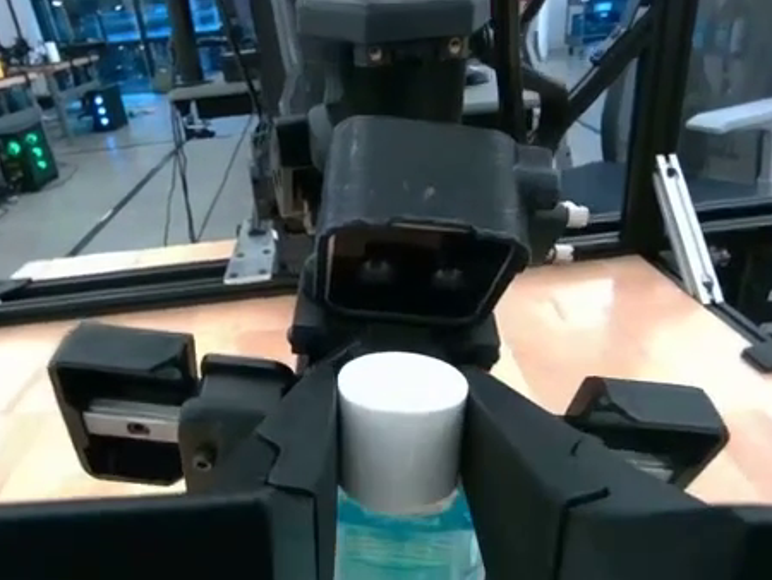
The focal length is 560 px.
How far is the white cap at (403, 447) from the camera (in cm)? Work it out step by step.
Real span ≈ 2.8 cm
Opposite edges: (403, 352), (403, 512)
Apparent span = 512 − 352 = 160 px
Distance = focal length × real span ÷ apparent span = 560 × 2.8 ÷ 160 = 9.8 cm
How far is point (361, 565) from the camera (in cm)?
10.8
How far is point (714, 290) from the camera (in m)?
0.49
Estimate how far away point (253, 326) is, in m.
0.53
